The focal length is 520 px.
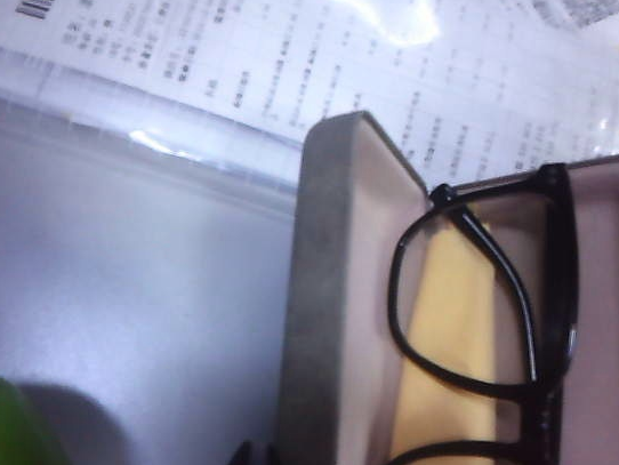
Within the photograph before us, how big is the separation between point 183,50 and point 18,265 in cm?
9.0

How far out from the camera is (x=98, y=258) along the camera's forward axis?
166 mm

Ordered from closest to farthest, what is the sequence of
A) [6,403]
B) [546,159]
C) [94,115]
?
1. [6,403]
2. [94,115]
3. [546,159]

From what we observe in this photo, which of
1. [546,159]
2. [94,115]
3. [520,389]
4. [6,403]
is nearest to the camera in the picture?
[6,403]

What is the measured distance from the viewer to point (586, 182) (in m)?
0.155

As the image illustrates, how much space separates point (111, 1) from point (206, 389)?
13.7 centimetres

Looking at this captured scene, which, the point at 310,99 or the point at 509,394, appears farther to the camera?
the point at 310,99

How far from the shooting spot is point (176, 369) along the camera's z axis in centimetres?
16.1

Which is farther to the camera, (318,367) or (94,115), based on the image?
(94,115)

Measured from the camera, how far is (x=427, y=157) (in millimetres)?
190

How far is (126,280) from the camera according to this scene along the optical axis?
6.52 inches

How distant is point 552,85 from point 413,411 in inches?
5.48

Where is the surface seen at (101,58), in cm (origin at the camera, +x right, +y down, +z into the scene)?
(-7.1, -5.9, 17.9)

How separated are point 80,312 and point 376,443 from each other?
0.318 feet

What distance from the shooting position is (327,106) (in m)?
0.189

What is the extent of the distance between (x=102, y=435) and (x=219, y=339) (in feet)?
0.142

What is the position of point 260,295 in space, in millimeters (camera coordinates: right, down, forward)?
(-16, 21, 171)

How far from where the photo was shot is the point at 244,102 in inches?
7.25

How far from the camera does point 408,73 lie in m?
0.197

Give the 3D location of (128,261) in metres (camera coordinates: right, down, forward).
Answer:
(-0.058, 0.009, 0.167)

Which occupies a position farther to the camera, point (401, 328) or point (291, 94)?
point (291, 94)

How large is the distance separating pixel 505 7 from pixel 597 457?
168 millimetres

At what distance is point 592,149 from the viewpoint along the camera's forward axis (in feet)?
0.661
